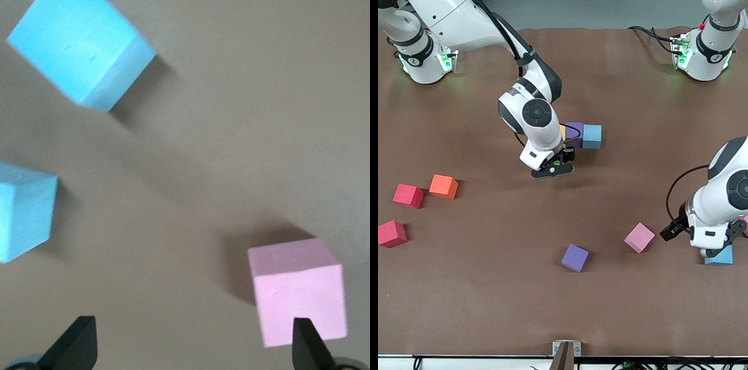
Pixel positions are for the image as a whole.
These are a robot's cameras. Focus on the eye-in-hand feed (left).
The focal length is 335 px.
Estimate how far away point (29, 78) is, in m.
0.270
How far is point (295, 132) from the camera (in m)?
0.274
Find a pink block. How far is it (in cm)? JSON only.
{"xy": [297, 291], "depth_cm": 24.2}
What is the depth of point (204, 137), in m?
0.277
